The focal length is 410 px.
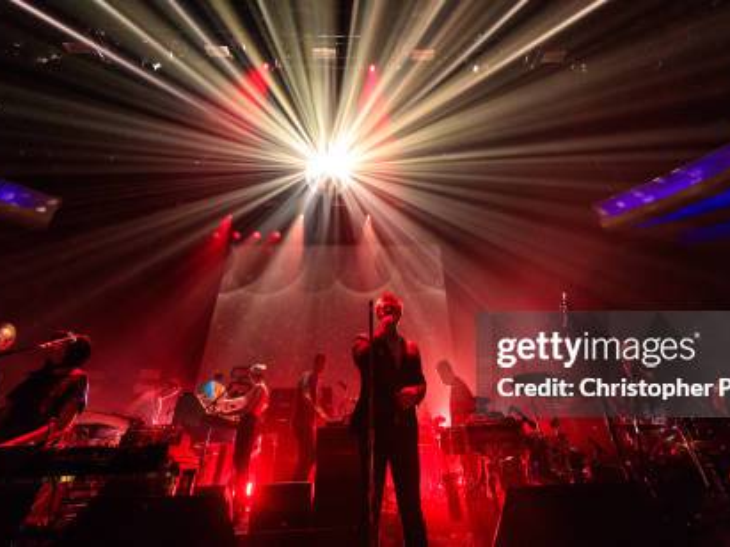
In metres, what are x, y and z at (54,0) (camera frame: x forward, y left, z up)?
(4.31, 3.17, 2.79)

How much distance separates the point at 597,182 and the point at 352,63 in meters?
4.65

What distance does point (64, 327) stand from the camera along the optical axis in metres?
8.28

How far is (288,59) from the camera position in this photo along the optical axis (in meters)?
4.99

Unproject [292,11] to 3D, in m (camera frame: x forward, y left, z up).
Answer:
(4.38, 0.76, 2.78)

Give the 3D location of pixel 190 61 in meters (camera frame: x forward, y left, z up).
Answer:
(5.07, 2.10, 2.58)

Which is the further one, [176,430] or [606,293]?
[606,293]

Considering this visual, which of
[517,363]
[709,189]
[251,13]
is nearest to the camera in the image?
[251,13]

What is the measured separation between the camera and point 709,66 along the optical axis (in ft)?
14.7

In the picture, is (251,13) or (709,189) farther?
(709,189)

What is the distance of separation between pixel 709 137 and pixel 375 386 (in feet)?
19.2

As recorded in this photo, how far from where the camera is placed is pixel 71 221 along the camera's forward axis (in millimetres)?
8201

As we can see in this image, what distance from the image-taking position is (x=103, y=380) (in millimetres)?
8476

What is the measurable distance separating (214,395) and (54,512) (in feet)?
14.9

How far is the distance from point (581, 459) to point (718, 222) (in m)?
4.40

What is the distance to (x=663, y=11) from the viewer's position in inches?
159

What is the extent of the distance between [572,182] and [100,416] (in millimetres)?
8994

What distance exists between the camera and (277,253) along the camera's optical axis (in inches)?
387

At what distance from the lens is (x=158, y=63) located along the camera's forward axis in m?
5.12

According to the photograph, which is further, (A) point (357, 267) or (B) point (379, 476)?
(A) point (357, 267)

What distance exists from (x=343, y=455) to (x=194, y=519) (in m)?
1.45

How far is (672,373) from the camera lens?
19.7 feet

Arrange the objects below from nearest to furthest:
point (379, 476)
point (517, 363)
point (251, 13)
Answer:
point (379, 476) → point (251, 13) → point (517, 363)
